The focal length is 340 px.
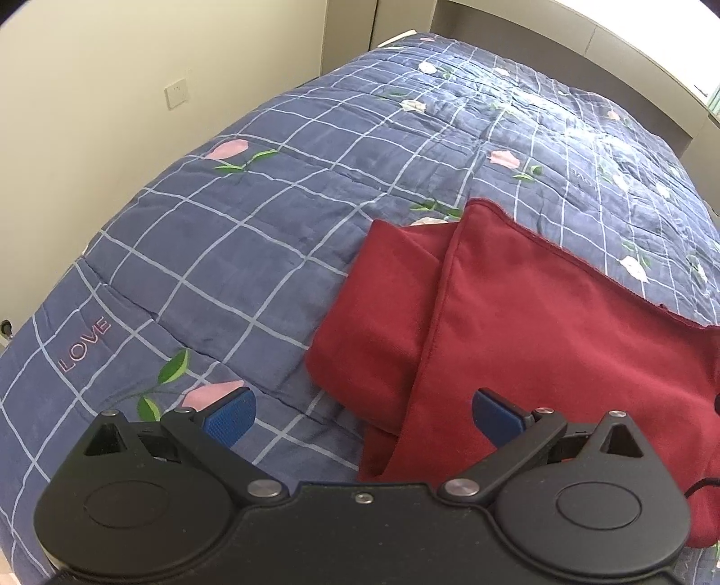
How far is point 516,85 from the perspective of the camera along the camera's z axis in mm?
641

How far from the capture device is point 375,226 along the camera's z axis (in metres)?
0.267

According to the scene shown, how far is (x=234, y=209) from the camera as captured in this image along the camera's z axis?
0.276 m

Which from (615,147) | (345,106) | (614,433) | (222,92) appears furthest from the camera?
(222,92)

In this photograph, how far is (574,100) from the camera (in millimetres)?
702

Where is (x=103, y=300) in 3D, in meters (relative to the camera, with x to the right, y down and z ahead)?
(-0.217, -0.009, 0.217)

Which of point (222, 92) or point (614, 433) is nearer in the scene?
point (614, 433)

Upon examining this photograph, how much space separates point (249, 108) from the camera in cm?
126.1

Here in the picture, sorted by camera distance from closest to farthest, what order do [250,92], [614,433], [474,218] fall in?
[614,433] < [474,218] < [250,92]

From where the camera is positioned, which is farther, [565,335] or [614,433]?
[565,335]

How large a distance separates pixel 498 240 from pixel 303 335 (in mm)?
181

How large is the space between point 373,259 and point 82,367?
242 millimetres

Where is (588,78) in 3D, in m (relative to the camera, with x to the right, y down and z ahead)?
(1.147, -1.202, 1.130)

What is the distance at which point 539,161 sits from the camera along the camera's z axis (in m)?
0.417

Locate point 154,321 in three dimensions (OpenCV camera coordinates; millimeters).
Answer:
(-158, 8, 216)

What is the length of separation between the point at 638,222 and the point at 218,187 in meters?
0.606

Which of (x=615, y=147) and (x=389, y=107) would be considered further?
(x=615, y=147)

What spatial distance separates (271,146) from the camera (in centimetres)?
33.7

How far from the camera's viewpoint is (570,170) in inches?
17.02

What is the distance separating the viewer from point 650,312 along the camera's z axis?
0.279m

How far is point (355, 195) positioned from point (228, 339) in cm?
17.9

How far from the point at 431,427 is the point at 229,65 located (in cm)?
143.1

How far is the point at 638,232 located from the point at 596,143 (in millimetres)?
325
